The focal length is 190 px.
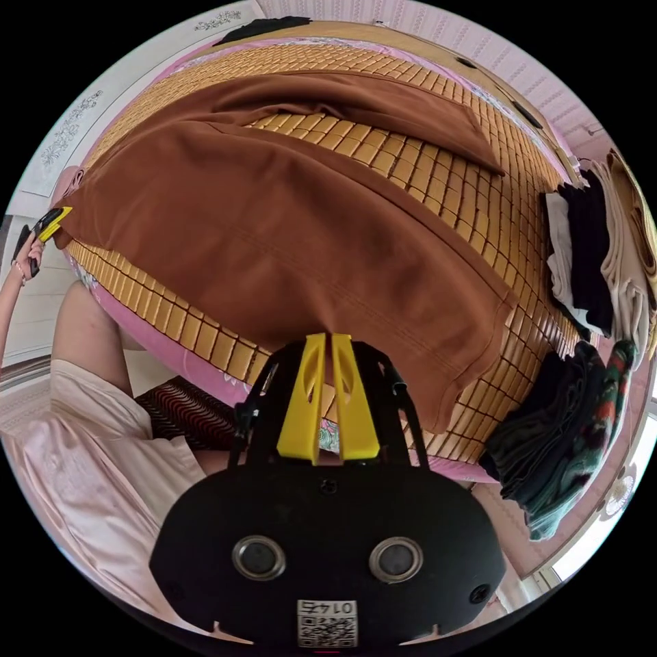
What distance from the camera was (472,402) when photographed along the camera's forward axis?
0.189 m

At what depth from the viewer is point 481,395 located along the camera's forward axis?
19.0 cm

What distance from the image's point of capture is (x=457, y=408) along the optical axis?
0.186m

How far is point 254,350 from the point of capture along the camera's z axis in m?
0.171

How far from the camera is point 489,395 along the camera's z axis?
0.628 ft

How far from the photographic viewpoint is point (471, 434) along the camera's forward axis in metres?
0.186

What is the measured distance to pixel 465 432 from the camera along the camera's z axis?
0.185 metres

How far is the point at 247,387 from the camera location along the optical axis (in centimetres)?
17.3

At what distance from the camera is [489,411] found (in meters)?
0.190
